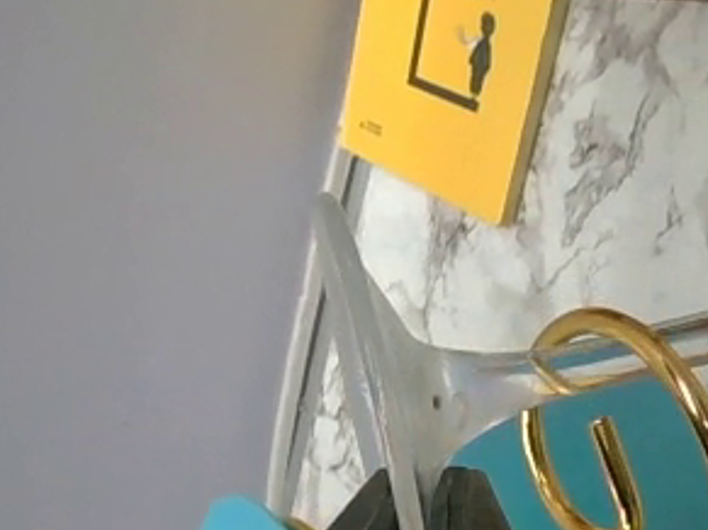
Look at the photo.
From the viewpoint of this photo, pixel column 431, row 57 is 552 mm away.
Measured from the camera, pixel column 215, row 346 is 685 mm away.
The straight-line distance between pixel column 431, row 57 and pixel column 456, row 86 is 25 mm.
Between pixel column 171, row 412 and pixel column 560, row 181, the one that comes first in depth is pixel column 560, row 181.
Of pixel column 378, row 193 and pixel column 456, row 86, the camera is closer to pixel column 456, row 86.
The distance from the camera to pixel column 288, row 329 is 719 mm.
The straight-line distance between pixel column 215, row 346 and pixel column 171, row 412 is 57 mm.
